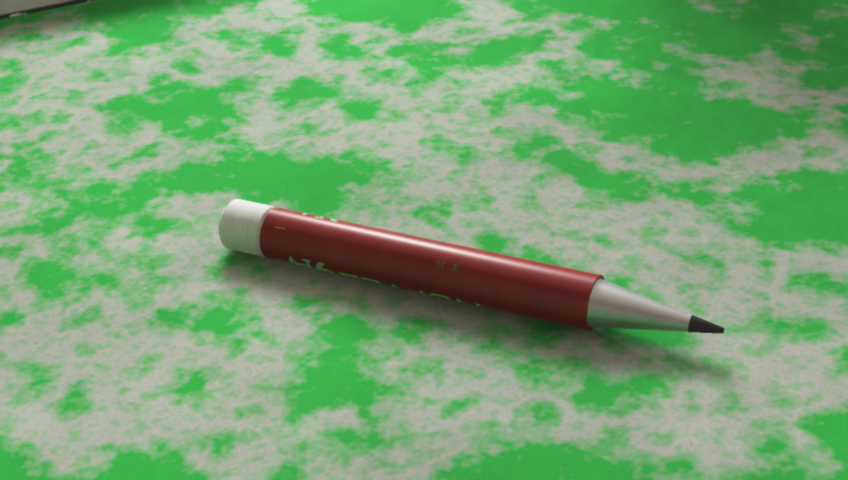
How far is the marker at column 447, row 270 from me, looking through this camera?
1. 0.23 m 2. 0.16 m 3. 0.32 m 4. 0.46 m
3
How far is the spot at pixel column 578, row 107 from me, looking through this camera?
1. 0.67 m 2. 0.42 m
2
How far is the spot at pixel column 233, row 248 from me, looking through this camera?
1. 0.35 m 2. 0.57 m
1
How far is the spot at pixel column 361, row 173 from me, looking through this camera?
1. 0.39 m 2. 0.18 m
1
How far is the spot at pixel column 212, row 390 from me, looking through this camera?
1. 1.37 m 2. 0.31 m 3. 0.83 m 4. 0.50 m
2
